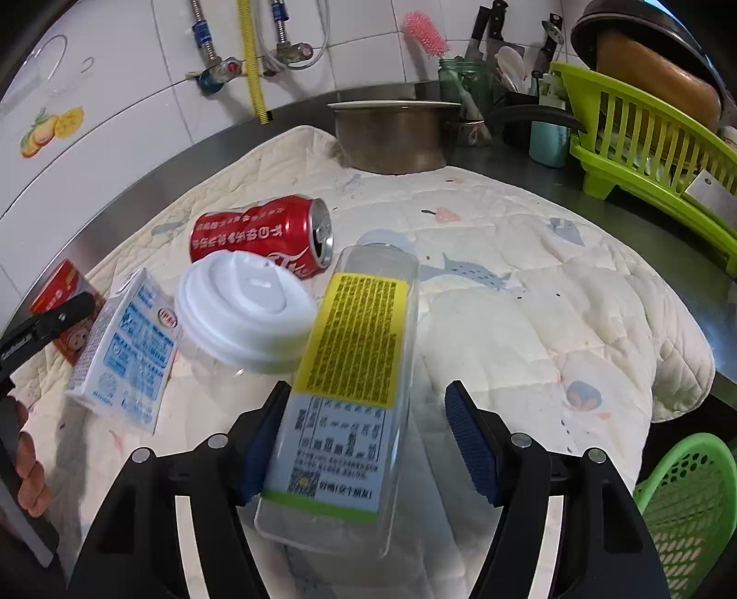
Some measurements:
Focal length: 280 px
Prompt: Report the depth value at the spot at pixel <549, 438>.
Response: Approx. 0.11 metres

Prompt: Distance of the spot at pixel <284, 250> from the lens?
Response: Approx. 0.18 metres

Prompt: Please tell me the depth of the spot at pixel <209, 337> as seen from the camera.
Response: Approx. 0.12 metres

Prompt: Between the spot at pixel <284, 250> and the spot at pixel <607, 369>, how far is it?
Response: Approx. 0.22 metres

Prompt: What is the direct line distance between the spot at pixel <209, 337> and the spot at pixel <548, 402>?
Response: Approx. 0.17 metres

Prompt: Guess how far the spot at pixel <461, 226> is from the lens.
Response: Approx. 0.23 metres

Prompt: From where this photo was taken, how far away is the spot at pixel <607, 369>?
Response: Approx. 0.12 metres

